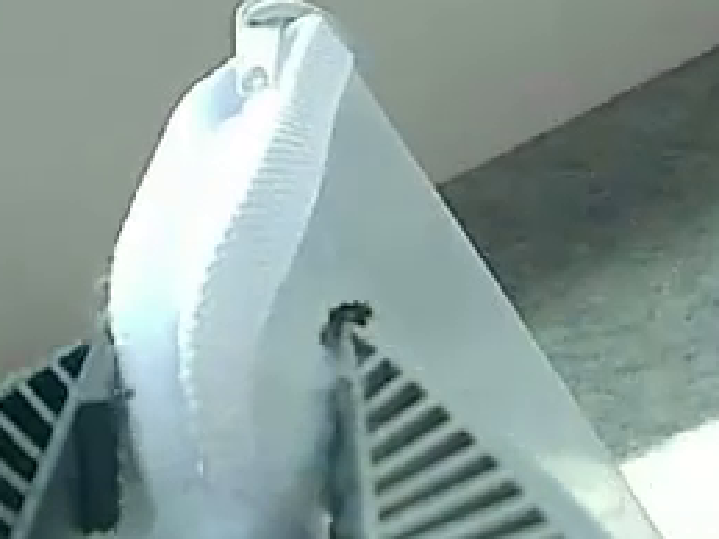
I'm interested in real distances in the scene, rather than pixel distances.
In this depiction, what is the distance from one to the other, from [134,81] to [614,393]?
20.9 centimetres

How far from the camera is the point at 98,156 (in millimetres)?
490

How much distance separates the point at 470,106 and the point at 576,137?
0.164 feet

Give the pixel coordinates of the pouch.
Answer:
[242, 181]

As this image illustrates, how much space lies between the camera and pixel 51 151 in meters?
0.481

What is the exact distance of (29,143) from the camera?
0.477 metres

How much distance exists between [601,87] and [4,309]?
271 mm

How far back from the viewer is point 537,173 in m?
0.545

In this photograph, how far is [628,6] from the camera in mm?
544

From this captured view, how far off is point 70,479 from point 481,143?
1.470 ft

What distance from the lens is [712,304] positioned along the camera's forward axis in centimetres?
44.9

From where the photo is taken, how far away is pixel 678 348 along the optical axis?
1.429ft

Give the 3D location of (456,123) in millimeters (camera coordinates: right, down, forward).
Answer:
(41, -62, 542)

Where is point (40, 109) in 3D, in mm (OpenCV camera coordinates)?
(-123, -61, 472)

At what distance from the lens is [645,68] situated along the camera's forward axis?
22.09 inches
